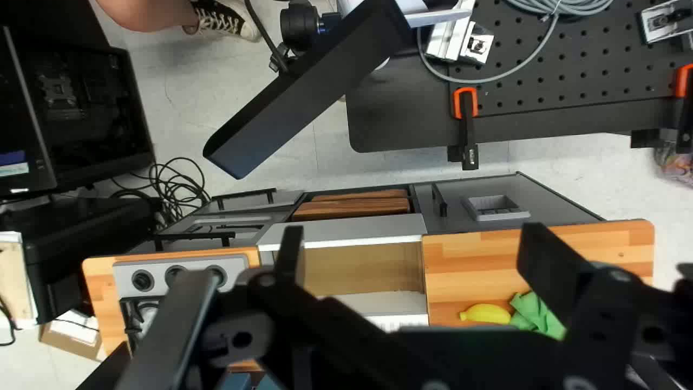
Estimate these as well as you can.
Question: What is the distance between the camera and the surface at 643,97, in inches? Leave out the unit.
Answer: 23.0

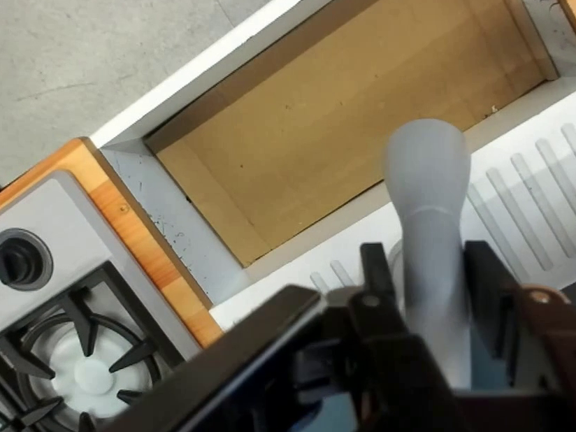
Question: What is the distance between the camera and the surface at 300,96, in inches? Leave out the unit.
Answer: 17.5

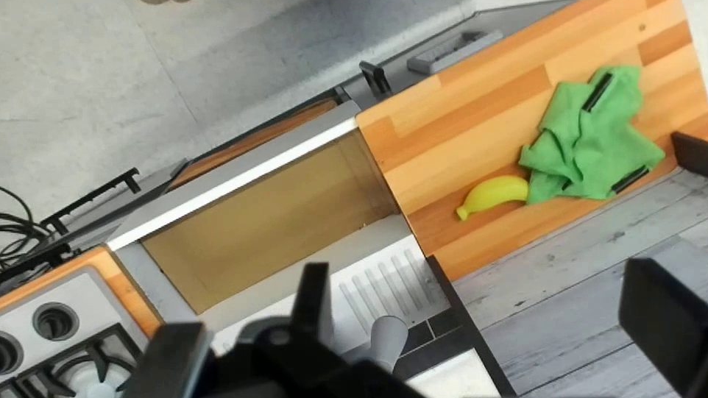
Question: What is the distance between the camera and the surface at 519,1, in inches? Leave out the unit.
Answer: 44.7

